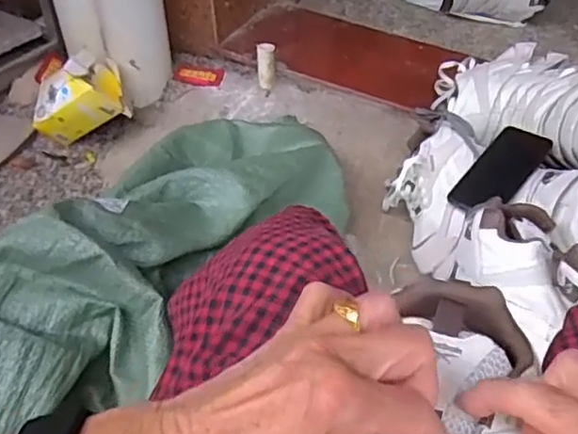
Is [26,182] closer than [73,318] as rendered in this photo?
No

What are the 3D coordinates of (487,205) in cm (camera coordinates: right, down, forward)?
(22.7, -1.3, 70.0)

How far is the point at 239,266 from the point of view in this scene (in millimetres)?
404

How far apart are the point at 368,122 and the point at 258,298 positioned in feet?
2.331

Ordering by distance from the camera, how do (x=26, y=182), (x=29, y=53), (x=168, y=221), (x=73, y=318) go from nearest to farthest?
1. (x=73, y=318)
2. (x=168, y=221)
3. (x=26, y=182)
4. (x=29, y=53)

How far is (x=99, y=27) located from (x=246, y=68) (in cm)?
26.6

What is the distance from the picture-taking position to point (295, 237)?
418 millimetres

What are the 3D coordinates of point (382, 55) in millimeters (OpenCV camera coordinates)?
(182, -315, 1188)

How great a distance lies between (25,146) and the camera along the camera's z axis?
1.159m

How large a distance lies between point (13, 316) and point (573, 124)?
0.695m

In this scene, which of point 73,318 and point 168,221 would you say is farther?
point 168,221

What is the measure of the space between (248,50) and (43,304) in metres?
0.786

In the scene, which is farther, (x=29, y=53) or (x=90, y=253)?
(x=29, y=53)

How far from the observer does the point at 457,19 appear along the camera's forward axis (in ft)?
4.050

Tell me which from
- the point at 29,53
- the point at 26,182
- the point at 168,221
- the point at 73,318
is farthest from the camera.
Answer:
the point at 29,53

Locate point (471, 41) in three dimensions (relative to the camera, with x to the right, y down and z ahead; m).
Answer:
(0.349, -0.336, 1.160)

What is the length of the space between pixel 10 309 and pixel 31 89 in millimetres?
802

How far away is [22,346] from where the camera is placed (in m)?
0.488

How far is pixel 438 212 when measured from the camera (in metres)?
0.839

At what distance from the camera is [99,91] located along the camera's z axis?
1.080 m

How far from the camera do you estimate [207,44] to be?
118.8cm

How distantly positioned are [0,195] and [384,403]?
978mm

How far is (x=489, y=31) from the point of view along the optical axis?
3.903 feet
